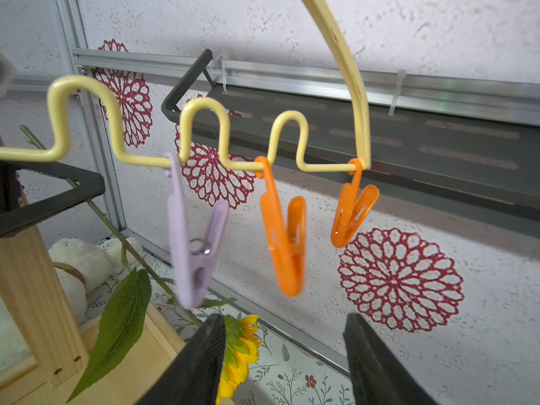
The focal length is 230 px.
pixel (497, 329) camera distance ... 0.283 metres
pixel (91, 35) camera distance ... 0.522 metres
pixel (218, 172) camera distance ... 0.459 metres
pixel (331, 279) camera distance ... 0.399 metres
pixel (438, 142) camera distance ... 0.204 metres
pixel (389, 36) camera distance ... 0.240 metres
